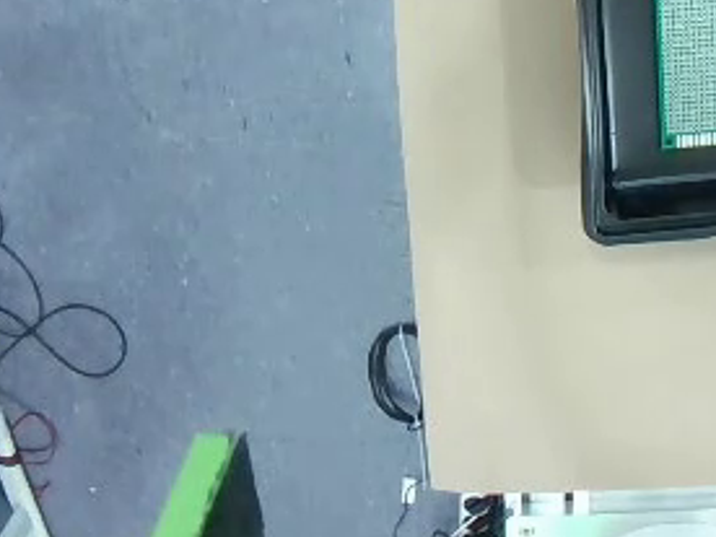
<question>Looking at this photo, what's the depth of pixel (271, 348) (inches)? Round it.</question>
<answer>59 in, roughly.</answer>
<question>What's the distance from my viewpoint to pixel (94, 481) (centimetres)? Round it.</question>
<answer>172 cm.</answer>
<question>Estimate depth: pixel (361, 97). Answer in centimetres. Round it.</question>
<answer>About 128 cm from the camera.</answer>
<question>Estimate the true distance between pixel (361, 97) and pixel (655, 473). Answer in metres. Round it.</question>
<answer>The distance is about 0.92 m.</answer>
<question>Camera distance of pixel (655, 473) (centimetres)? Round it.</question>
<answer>I'd say 44 cm.</answer>
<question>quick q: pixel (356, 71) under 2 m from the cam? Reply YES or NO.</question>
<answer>YES.</answer>
